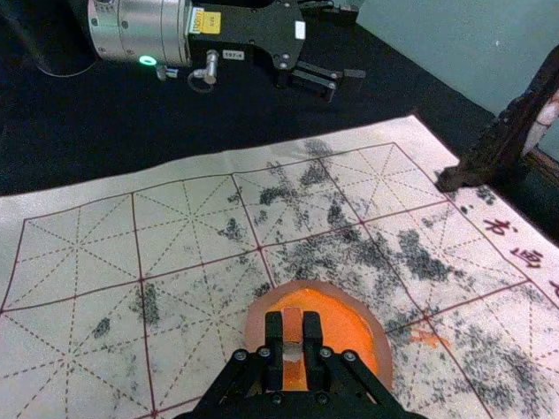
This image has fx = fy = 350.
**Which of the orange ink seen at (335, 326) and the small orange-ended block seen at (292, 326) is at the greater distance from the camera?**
orange ink

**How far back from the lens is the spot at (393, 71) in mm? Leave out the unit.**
535

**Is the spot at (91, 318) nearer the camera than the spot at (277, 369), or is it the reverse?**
spot at (277, 369)

